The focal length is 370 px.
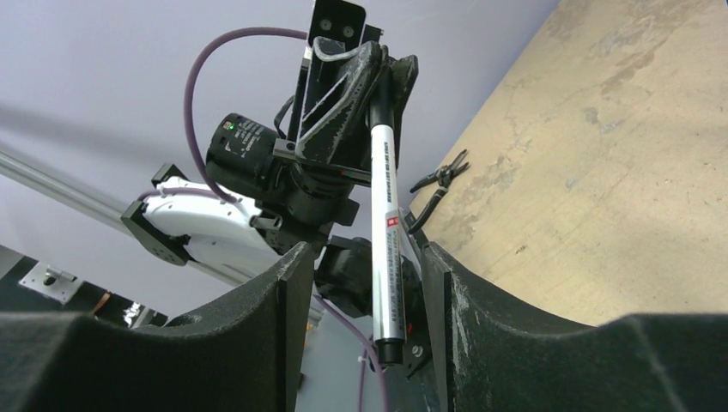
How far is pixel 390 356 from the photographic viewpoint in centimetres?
11.8

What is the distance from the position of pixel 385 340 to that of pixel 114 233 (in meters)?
0.914

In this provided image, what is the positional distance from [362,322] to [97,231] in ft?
2.108

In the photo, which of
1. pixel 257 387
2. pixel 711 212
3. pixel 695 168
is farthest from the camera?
pixel 695 168

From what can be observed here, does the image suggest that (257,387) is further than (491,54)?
No

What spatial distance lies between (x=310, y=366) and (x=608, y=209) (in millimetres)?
611

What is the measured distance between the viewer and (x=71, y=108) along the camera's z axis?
0.650 metres

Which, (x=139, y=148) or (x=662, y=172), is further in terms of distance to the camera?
(x=139, y=148)

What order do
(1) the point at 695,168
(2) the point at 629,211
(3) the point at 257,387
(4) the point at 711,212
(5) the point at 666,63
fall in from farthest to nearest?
(5) the point at 666,63 > (2) the point at 629,211 > (1) the point at 695,168 > (4) the point at 711,212 > (3) the point at 257,387

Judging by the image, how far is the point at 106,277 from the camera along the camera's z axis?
2.888ft

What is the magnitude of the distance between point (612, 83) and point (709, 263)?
254mm

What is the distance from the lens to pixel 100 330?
0.036 meters

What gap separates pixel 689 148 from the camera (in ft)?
0.983

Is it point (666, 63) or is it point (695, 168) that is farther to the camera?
point (666, 63)

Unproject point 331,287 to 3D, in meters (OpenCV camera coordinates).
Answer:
(-0.048, 0.093, 0.453)

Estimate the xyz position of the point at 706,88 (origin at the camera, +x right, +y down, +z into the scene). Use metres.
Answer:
(0.287, -0.105, 0.315)

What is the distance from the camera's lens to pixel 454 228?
1.818ft

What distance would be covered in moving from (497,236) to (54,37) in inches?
30.05

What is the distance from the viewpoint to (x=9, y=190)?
0.761 meters

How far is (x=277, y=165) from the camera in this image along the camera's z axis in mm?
310

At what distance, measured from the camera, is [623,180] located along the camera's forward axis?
1.114 feet

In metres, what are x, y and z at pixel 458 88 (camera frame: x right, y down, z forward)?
(0.166, -0.231, 0.701)

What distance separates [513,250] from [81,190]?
2.546ft
